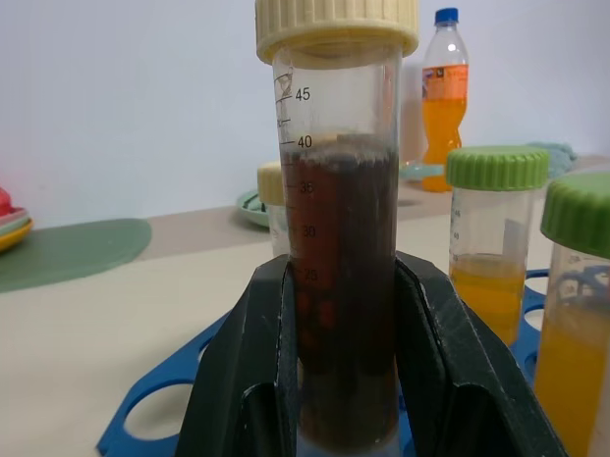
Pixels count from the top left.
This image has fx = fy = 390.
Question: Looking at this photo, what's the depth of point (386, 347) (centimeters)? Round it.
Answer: The depth is 9 cm.

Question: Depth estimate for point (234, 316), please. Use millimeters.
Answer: Close to 70 mm.

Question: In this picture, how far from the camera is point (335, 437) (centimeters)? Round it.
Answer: The camera is 9 cm from point (335, 437).

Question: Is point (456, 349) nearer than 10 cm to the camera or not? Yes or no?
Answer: Yes.

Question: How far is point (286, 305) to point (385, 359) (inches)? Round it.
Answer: Roughly 1 in in a straight line.

